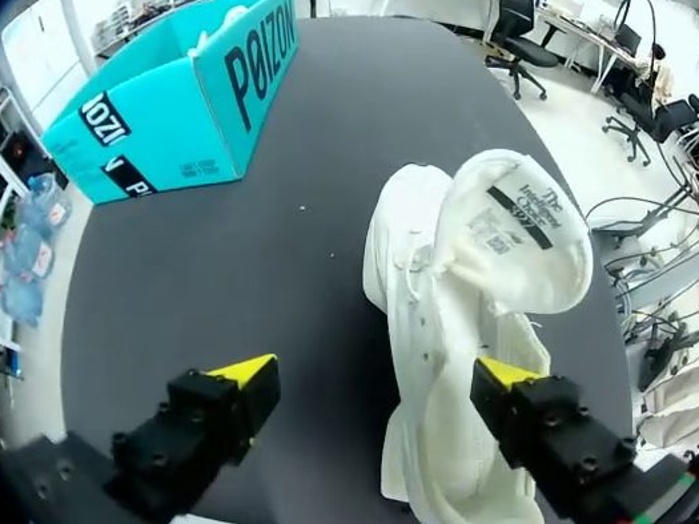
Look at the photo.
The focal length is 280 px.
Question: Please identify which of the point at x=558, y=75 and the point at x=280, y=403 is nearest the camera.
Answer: the point at x=280, y=403

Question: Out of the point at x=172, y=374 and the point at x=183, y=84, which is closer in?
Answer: The point at x=183, y=84, it seems.

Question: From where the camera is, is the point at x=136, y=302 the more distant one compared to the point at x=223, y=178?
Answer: No

